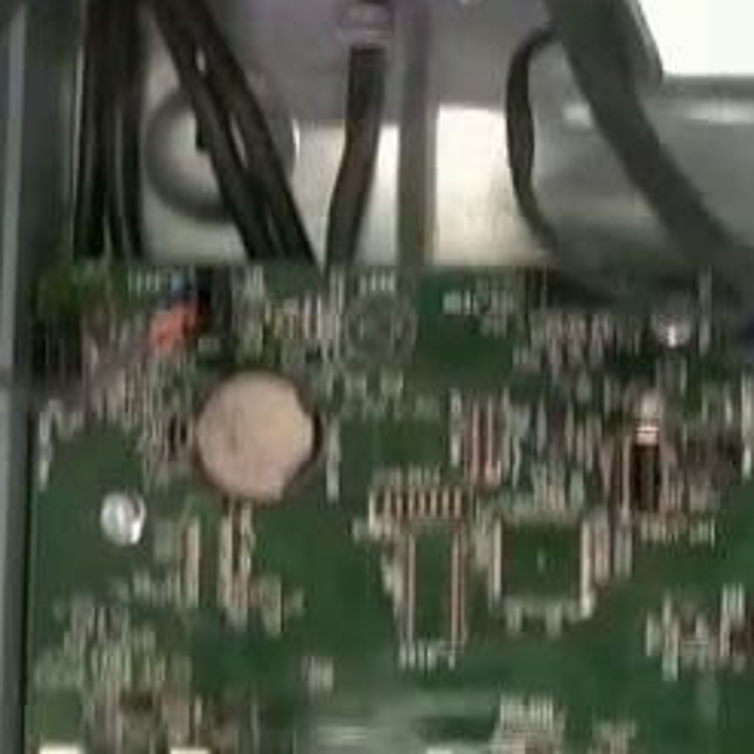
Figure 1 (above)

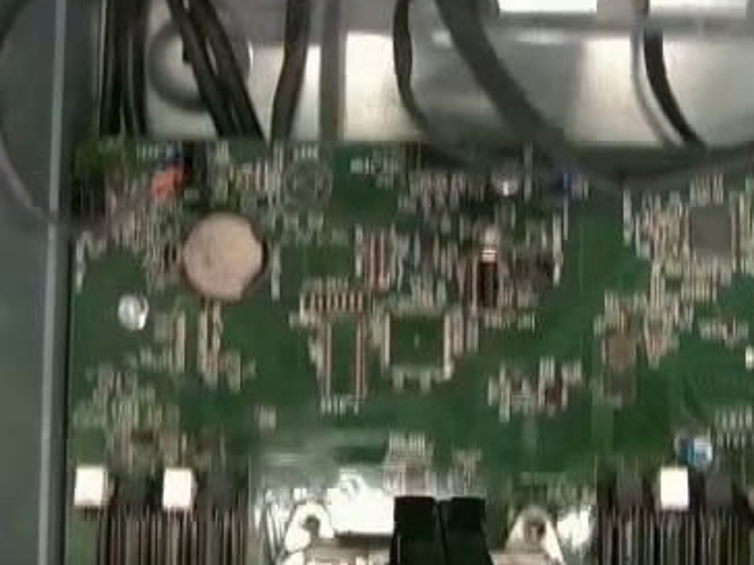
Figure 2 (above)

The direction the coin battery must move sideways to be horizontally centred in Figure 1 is right.
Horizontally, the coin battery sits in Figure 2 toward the left.
